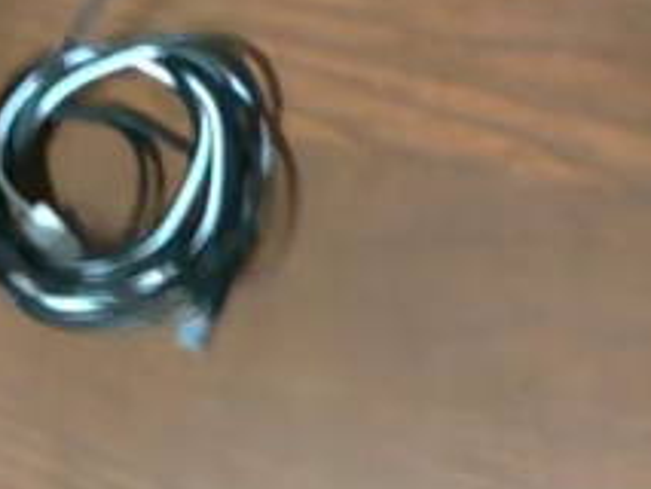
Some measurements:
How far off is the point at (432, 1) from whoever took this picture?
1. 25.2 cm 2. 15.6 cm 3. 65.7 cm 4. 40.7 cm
4. 40.7 cm
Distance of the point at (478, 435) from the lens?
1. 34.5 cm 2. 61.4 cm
1. 34.5 cm
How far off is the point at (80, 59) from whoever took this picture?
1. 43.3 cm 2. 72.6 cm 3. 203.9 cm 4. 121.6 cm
1. 43.3 cm
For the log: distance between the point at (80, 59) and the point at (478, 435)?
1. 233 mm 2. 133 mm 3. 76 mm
1. 233 mm
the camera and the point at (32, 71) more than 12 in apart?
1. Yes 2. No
1. Yes
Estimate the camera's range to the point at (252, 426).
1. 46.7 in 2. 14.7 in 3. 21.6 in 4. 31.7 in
2. 14.7 in
